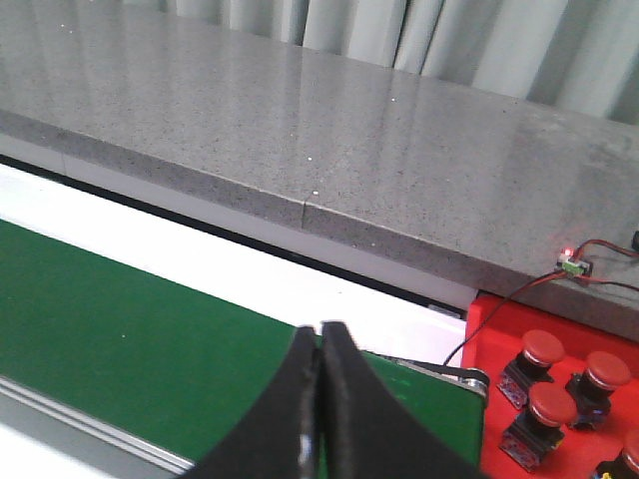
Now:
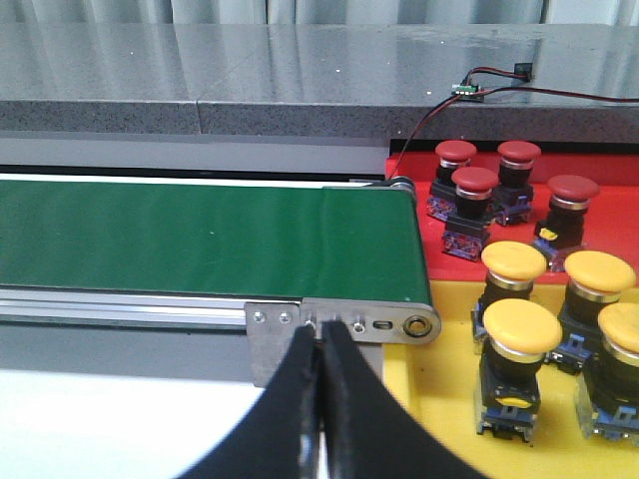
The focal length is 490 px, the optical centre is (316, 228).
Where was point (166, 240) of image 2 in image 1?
[245, 402]
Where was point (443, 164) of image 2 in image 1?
[526, 354]
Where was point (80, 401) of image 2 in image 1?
out of view
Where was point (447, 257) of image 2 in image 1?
[502, 457]
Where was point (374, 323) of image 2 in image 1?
out of view
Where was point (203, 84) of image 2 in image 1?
[315, 173]
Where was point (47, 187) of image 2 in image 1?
[157, 285]
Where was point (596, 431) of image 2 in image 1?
out of view
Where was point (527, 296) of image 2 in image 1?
out of view
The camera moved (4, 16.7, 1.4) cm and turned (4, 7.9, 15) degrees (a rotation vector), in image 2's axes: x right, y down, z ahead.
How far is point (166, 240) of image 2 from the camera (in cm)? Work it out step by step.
Same point in image 1: (245, 402)
Lens distortion: small
Corrected for the turn = (245, 402) rotated by (-4, -7.9, -15) degrees = (227, 468)
Shift in y = 468 - 240 = 228 px
Pixels from centre = 468 - 228 = 240 px
Depth = (focal length * move down - pixels from centre * move ahead) / shift = (490 * 16.7 - 240 * 1.4) / 228 = (8183 - 336) / 228 = 7847 / 228 = 34.4 cm
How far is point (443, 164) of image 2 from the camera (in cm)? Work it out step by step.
Same point in image 1: (526, 354)
Lens distortion: small
Corrected for the turn = (526, 354) rotated by (-4, -7.9, -15) degrees = (482, 335)
Shift in y = 335 - 164 = 171 px
Pixels from centre = 335 - 228 = 107 px
Depth = (focal length * move down - pixels from centre * move ahead) / shift = (490 * 16.7 - 107 * 1.4) / 171 = (8183 - 149.8) / 171 = 8033.2 / 171 = 47.0 cm
